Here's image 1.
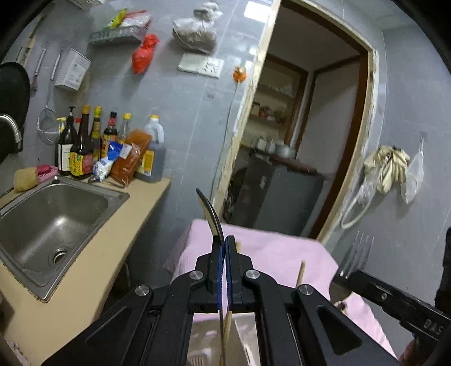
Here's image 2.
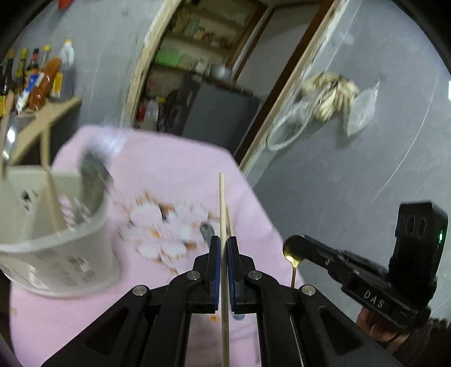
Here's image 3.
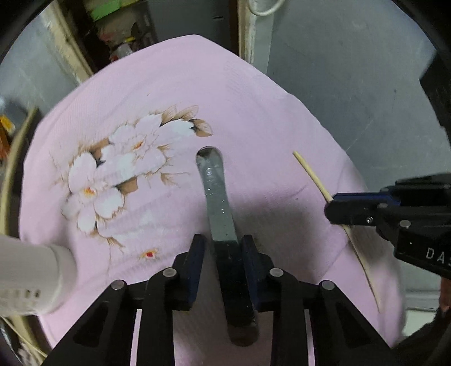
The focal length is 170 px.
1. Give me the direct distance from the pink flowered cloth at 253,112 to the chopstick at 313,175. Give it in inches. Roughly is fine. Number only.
3
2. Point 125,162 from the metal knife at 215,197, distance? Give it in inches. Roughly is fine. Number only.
4
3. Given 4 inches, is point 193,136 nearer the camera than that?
nope
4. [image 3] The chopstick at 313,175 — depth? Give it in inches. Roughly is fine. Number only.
5
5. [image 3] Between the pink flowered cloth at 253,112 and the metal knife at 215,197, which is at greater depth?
pink flowered cloth
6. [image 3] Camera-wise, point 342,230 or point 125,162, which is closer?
point 342,230
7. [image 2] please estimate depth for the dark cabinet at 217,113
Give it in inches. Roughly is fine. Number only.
43
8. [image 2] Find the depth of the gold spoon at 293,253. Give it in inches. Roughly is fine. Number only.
6
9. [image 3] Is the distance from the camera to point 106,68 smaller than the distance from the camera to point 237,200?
nope
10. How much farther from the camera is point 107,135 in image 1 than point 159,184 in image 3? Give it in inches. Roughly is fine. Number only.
17
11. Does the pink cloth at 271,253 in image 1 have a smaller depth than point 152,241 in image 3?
nope
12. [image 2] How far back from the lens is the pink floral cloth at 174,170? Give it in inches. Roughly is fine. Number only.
14
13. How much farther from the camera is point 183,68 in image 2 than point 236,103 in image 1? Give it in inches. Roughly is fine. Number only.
32
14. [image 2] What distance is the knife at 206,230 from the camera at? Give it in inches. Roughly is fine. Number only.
11
